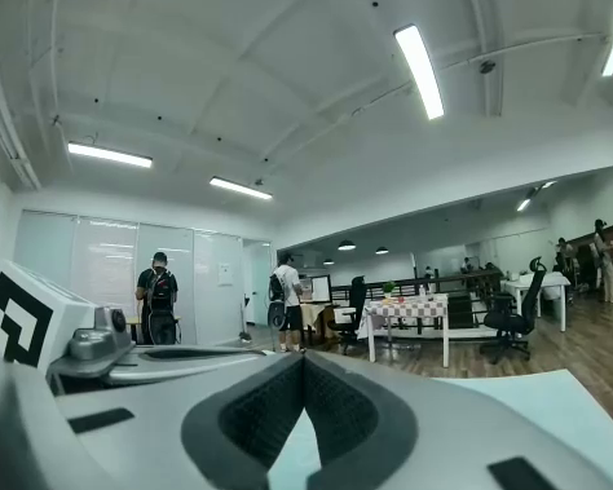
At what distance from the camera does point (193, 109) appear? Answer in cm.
232.5 centimeters
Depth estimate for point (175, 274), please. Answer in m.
3.120 meters
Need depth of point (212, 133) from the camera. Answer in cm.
287.8 centimeters
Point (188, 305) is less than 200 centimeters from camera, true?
no
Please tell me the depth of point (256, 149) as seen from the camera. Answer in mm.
3454 millimeters
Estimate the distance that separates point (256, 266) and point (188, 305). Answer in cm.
201.6 centimeters
